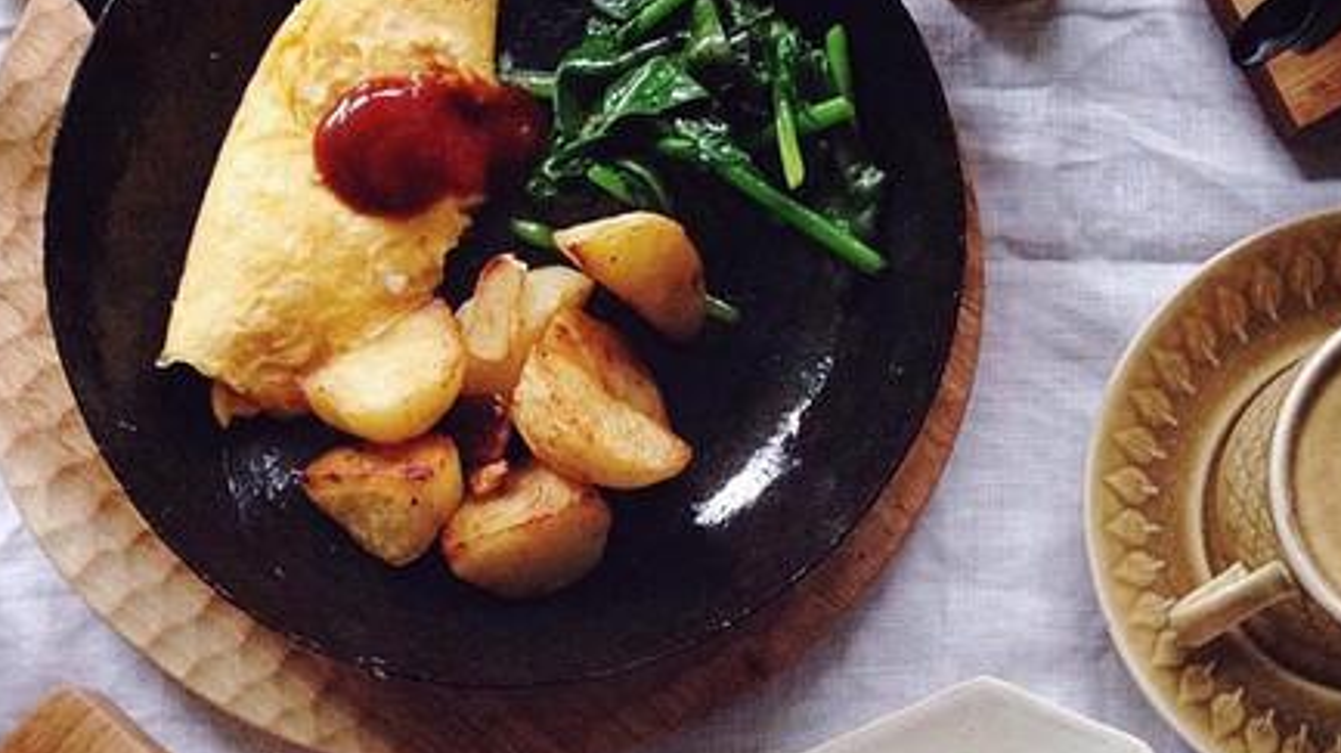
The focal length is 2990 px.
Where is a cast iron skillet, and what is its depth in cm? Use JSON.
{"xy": [729, 391], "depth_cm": 70.2}
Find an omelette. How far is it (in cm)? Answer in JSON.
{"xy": [274, 181], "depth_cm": 67.9}
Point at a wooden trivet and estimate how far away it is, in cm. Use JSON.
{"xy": [196, 608], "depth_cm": 70.0}
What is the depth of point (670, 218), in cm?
69.6
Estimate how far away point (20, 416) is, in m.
0.70
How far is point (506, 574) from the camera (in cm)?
68.0
